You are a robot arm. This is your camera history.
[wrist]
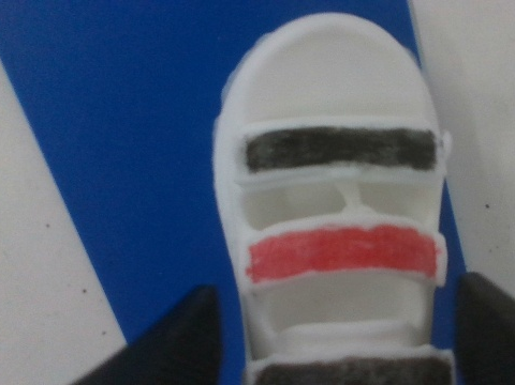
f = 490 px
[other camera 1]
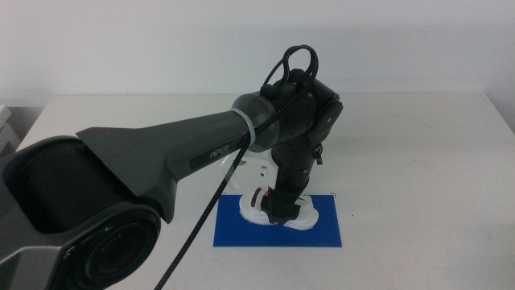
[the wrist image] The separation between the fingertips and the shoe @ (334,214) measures 1 inch.
